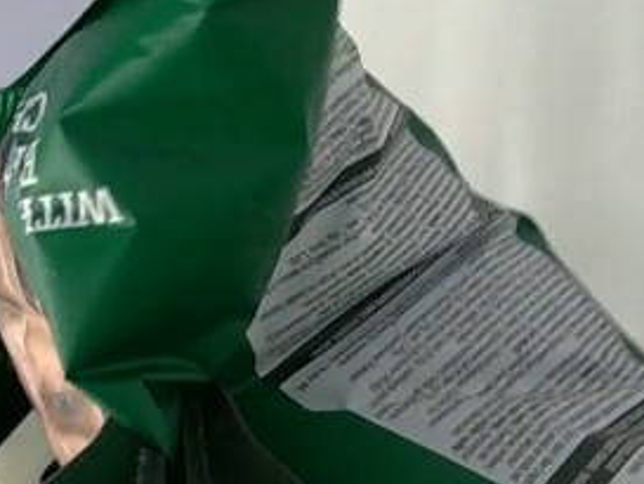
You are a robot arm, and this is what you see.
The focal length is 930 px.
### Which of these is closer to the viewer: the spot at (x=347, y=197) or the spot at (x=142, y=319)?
The spot at (x=142, y=319)

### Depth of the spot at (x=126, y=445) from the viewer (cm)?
10.5 cm

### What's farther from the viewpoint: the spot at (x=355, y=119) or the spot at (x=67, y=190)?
The spot at (x=355, y=119)

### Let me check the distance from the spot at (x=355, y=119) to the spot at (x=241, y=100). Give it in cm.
6.8 cm

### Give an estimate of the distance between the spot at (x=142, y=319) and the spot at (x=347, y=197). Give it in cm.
6.9 cm

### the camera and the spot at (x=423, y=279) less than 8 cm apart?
Nope

